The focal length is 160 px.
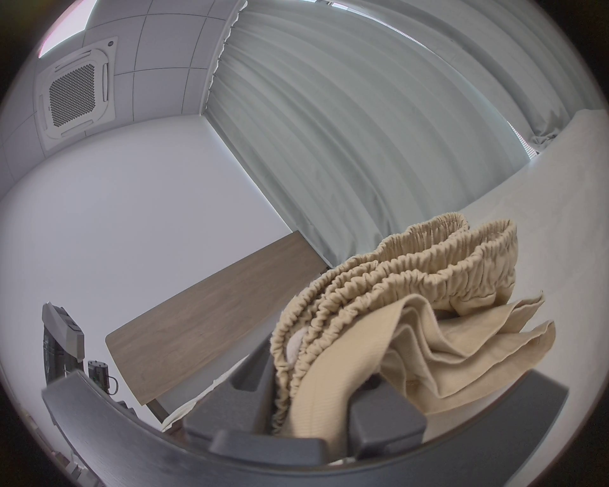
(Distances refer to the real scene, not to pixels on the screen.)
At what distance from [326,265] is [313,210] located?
456 millimetres

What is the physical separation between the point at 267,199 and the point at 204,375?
135.4cm

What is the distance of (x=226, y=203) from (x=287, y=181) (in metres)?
0.528

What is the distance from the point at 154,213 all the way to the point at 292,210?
1.049 metres

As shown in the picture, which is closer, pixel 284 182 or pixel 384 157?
pixel 384 157

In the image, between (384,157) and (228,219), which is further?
(228,219)

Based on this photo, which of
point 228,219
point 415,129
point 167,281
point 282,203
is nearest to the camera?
point 415,129

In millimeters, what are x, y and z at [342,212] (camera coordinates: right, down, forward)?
(254, -207, 1065)

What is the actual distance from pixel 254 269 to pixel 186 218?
63.1cm

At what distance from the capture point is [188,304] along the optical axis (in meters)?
0.740

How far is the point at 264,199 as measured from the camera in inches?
57.52

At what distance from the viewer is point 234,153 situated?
1469 mm

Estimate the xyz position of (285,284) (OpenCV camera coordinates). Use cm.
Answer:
(-12.6, 27.2, 107.7)

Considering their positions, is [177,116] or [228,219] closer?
[228,219]

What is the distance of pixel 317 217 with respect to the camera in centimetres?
121.2

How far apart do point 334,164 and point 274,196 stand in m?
0.593

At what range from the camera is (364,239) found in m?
1.028

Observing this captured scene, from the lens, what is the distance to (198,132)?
144.6 centimetres

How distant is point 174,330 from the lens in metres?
0.641

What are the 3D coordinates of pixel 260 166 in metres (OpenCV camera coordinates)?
(-0.380, -0.679, 1.330)

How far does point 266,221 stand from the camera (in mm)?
1360

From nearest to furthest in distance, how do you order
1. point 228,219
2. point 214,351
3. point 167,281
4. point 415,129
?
point 415,129 → point 214,351 → point 167,281 → point 228,219

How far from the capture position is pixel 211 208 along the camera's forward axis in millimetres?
1155
